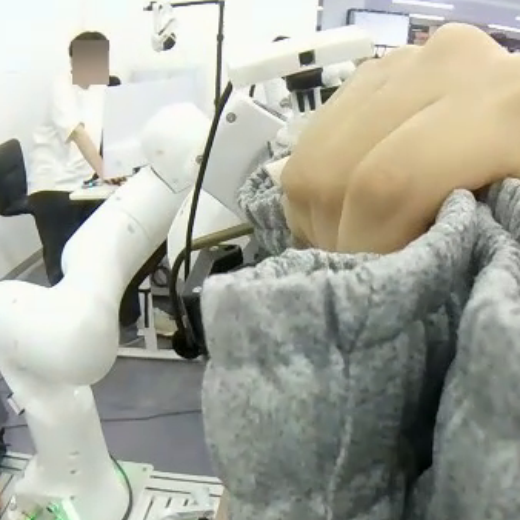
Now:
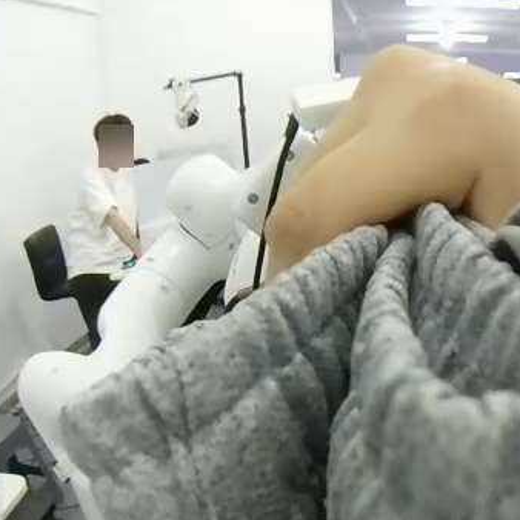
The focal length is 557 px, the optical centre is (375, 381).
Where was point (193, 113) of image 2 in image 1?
[170, 37]
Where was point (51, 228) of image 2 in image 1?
[15, 142]
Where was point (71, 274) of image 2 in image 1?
[31, 190]
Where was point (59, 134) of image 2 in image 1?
[32, 48]
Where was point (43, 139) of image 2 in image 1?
[16, 52]
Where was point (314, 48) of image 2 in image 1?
out of view
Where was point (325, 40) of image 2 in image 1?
out of view
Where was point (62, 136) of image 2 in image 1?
[35, 49]
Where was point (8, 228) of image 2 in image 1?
out of view
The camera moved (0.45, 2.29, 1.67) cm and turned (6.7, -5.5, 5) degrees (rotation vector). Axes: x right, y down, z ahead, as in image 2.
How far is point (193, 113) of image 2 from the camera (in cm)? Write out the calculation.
Match in image 1: (170, 37)
Lens distortion: too large to triangulate
Depth by eye ≈ 216.9 cm
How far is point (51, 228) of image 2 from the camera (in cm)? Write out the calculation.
Match in image 1: (15, 142)
Lens distortion: too large to triangulate
Depth by eye ≈ 250.5 cm
